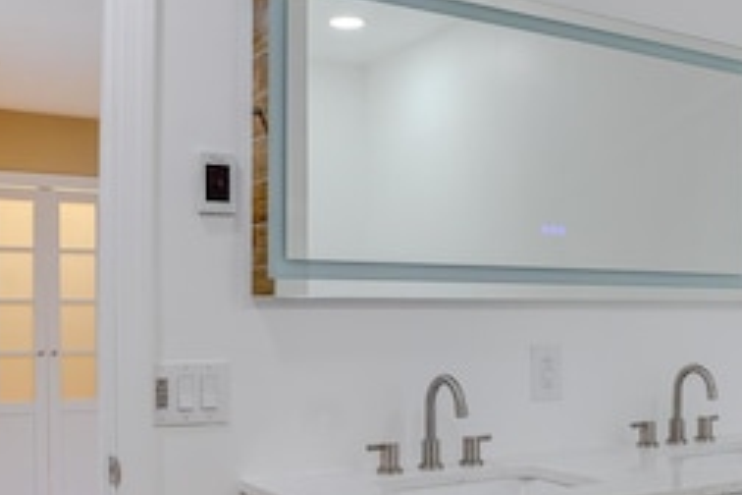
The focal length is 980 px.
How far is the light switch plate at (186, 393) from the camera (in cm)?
189.1
